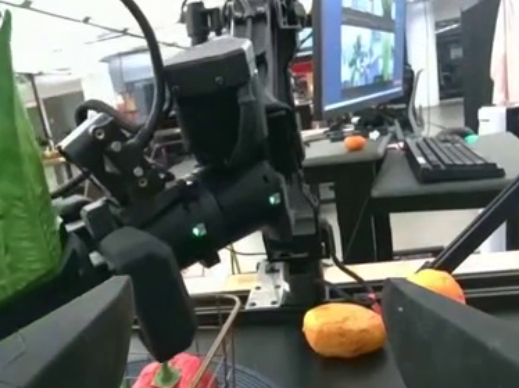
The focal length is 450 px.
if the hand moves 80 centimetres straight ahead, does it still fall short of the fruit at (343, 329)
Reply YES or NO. NO
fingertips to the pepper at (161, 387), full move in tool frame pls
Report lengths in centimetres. 6.1 centimetres to the left, 21.9 centimetres down and 22.2 centimetres forward from the fingertips.
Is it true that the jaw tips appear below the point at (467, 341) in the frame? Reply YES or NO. NO.
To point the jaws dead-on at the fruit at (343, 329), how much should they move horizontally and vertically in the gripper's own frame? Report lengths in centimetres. The sideways and vertical offset from the gripper's axis to the fruit at (343, 329) is 12.6 centimetres to the right and 23.0 centimetres down.
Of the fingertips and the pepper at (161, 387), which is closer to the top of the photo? The fingertips are closer to the top edge than the pepper at (161, 387).
